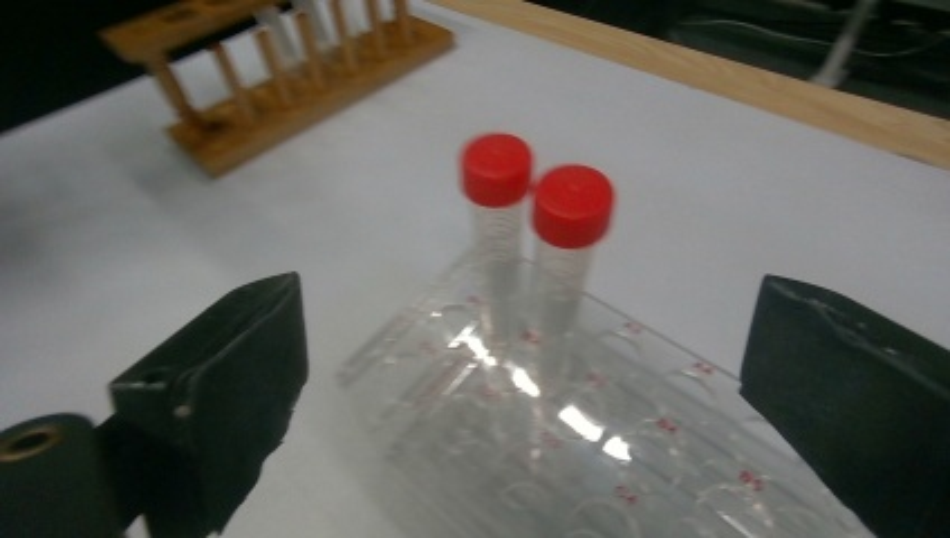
- more distant: the wooden rack at column 314, row 84 or the cap at column 574, row 189: the wooden rack
- the cap at column 574, row 189 width, estimated: 1.8 cm
- the wooden rack at column 314, row 84 → the cap at column 574, row 189 length: 31.0 cm
